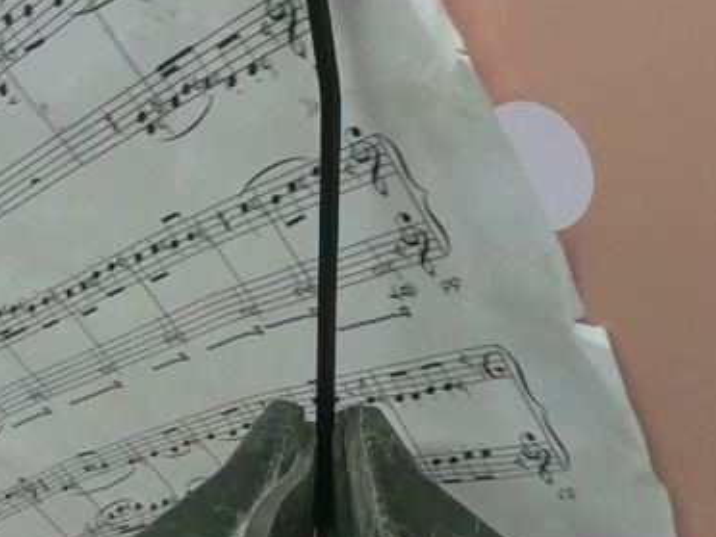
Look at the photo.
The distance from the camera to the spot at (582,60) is 14.4 cm.
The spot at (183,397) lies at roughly 19.7 cm from the camera.
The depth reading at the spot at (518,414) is 18.8 cm.
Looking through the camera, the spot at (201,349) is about 19.1 cm away.
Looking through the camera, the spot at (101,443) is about 20.2 cm away.
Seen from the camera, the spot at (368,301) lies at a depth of 18.4 cm.
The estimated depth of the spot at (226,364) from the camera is 19.3 cm.
